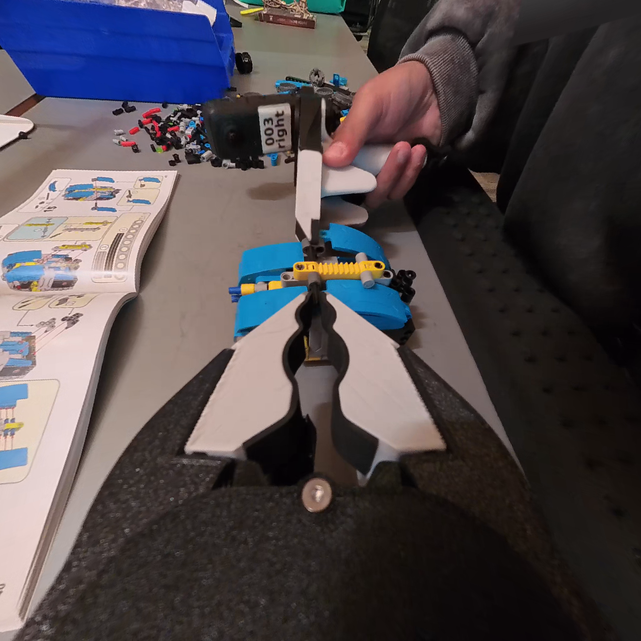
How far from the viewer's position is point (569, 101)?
19.8 cm

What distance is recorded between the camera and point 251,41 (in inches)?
27.56

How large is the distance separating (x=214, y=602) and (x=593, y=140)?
0.994 feet

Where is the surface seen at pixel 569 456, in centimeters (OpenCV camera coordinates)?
(14.2, 7.7, 15.3)

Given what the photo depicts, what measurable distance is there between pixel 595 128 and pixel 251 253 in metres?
0.251

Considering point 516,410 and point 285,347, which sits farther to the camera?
point 516,410

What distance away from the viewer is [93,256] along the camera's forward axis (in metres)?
0.213

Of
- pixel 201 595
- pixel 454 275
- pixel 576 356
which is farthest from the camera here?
pixel 454 275

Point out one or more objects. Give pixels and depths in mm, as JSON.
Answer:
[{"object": "open instruction booklet", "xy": [69, 277], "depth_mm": 206}, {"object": "blue bin", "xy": [121, 52], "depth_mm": 370}, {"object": "grey table", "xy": [208, 225], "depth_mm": 271}, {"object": "yellow toothed rack", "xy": [340, 268], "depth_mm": 160}, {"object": "dark padded seat", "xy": [555, 312], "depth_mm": 216}, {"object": "small brick model", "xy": [270, 263], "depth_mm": 171}]

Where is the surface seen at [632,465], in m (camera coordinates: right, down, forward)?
(0.177, 0.082, 0.152)

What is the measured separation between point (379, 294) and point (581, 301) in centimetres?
18.5

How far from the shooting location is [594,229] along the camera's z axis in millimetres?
198

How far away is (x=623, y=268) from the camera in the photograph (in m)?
0.190

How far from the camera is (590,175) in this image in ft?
0.632

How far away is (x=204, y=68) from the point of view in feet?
1.295

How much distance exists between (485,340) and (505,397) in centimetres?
4.2

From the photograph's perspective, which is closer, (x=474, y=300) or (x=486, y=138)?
(x=474, y=300)

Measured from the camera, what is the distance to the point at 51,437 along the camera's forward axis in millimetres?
146
